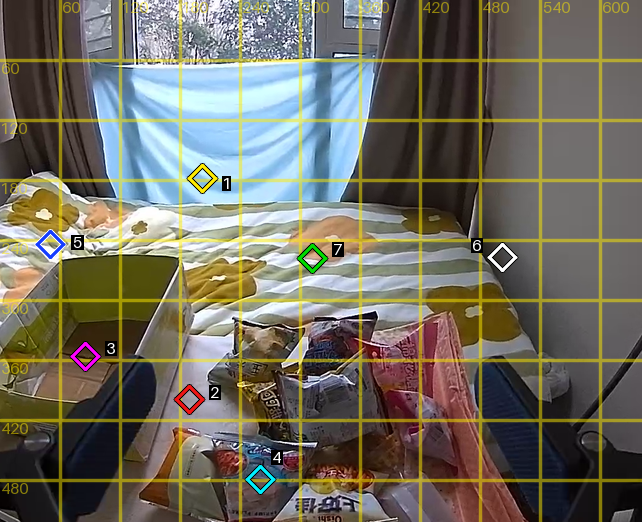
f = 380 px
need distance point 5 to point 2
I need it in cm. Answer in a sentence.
It's about 93.7 centimeters.
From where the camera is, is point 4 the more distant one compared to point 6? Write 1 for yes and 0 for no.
0
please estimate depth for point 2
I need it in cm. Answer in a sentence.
That's 45.9 centimeters.
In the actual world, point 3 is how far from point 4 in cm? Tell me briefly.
Straight line: 37.4 centimeters.
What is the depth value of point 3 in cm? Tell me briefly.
50.2 centimeters.
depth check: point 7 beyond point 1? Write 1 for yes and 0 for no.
0
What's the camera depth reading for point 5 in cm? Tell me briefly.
Around 101.4 centimeters.
